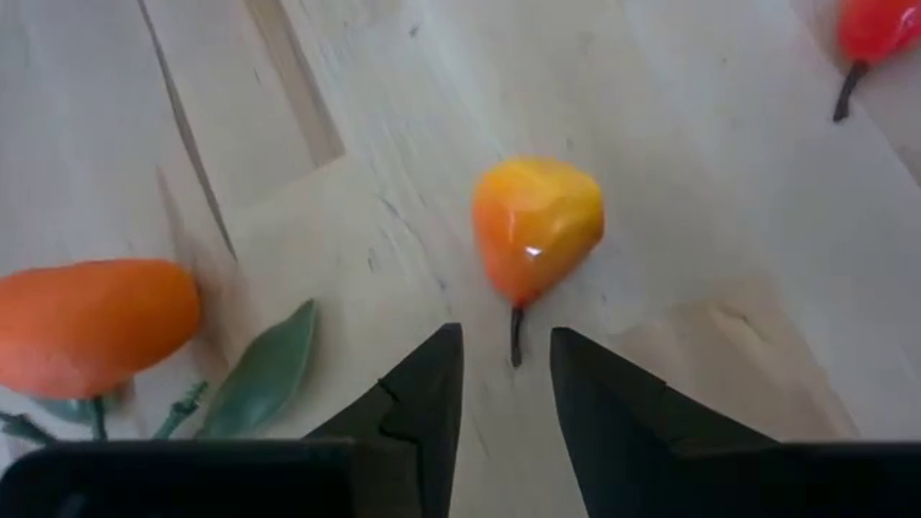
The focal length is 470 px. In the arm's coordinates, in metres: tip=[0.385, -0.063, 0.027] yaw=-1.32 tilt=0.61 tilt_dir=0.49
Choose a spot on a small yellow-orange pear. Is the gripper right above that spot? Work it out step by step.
Small yellow-orange pear: pixel (536, 228)
Going straight down, the gripper lands at: (512, 348)
Offset right in the image ≈ 0.008 m
Offset up in the image ≈ 0.024 m
Image right, in the arm's axes = (cos(yaw), sin(yaw)) = (cos(-1.32), sin(-1.32)) = (0.248, -0.969)
Image up, in the arm's axes = (-sin(yaw), cos(yaw)) = (0.969, 0.248)
Move = offset right × image right + offset up × image up = 0.008 × (0.248, -0.969) + 0.024 × (0.969, 0.248) = (0.025, -0.002) m
New position = tip + move = (0.385, -0.063) + (0.025, -0.002) = (0.410, -0.065) m
Distance to move = √(0.025² + (-0.002)²) = 0.025 m
Lined up (within 0.02 m)? 0.025 ≥ 0.02, so no
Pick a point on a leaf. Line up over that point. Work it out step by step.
Leaf: pixel (271, 374)
Going straight down, the gripper lands at: (512, 348)
Offset right in the image ≈ -0.066 m
Offset up in the image ≈ -0.007 m
Image right, in the arm's axes = (cos(yaw), sin(yaw)) = (cos(-1.32), sin(-1.32)) = (0.248, -0.969)
Image up, in the arm's axes = (-sin(yaw), cos(yaw)) = (0.969, 0.248)
Move = offset right × image right + offset up × image up = -0.066 × (0.248, -0.969) + (-0.007) × (0.969, 0.248) = (-0.023, 0.062) m
New position = tip + move = (0.385, -0.063) + (-0.023, 0.062) = (0.362, -0.001) m
Distance to move = √((-0.023)² + 0.062²) = 0.066 m
Lined up before moving (within 0.02 m)? 0.066 ≥ 0.02, so no
